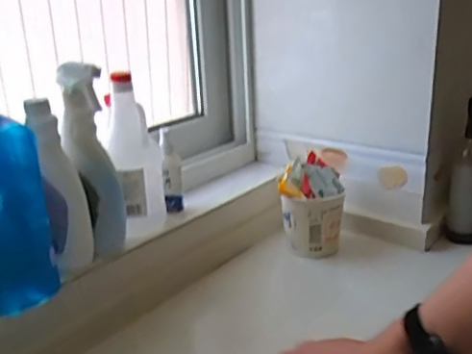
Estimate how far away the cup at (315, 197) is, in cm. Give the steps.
Edge pixels: (307, 151), (323, 257)
True span ~ 18.1 cm
Span in pixels = sqrt((323 - 307)**2 + (257 - 151)**2) = 107 px
Focal length ~ 580 px
Depth = focal length * true span / span in pixels = 580 * 18.1 / 107 = 98.1 cm
